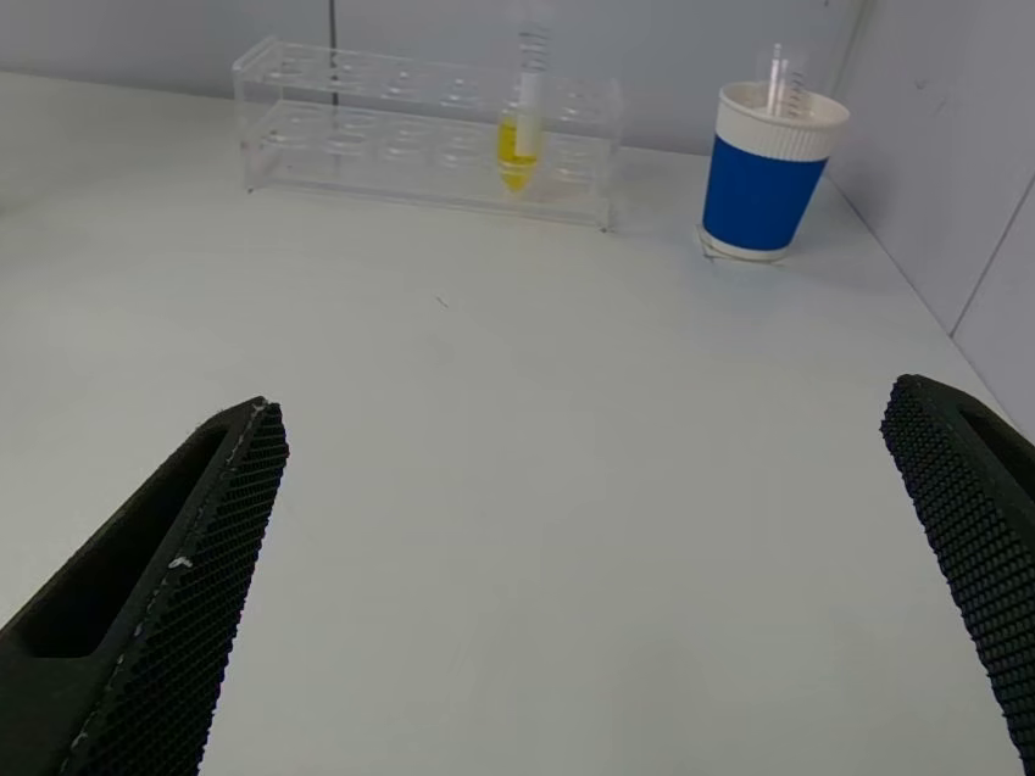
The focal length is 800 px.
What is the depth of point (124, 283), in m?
0.40
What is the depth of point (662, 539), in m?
0.30
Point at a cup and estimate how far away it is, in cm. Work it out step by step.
Position in the image: (768, 148)
Edge pixels: (758, 260), (782, 117)
Size in the image = sqrt((782 - 758)^2 + (260 - 117)^2) = 145 px
True size: about 8.8 cm
Distance = focal length * true size / size in the image = 800 * 8.8 / 145 = 48.6 cm
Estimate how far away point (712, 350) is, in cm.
41.7
